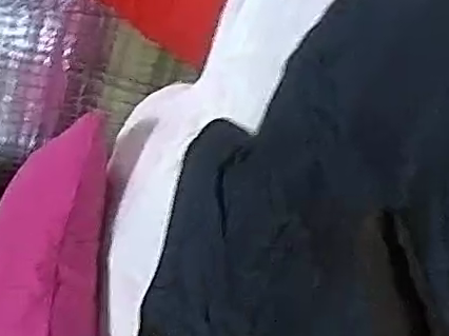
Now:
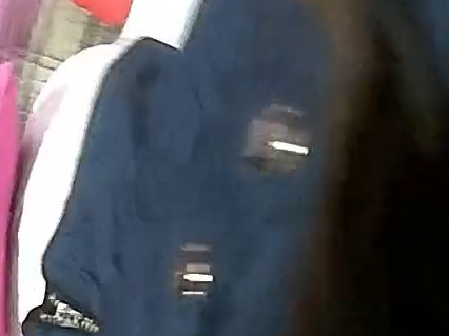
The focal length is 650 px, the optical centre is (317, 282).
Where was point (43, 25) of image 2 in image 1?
[120, 50]
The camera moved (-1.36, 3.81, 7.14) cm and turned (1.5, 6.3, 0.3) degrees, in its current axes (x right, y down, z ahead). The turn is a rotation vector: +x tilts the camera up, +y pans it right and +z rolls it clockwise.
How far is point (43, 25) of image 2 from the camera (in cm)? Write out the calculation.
Match in image 1: (120, 50)
Lens distortion: too large to triangulate
Depth: about 85.0 cm
